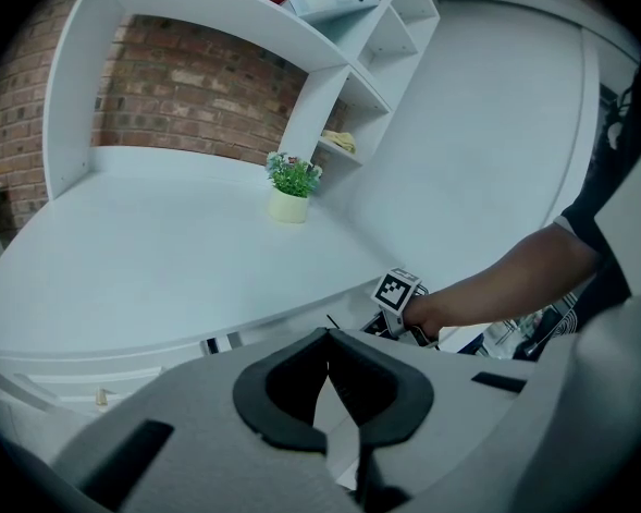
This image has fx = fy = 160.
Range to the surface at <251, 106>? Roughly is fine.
47 centimeters
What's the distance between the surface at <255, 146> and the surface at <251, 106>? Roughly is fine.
17 centimeters
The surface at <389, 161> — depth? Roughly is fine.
85 centimeters
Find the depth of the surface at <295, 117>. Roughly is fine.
50 centimeters
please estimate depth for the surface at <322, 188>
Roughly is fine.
80 centimeters
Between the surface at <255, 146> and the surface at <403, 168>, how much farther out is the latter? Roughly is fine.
20 centimeters
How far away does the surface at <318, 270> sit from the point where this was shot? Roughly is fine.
33 centimeters
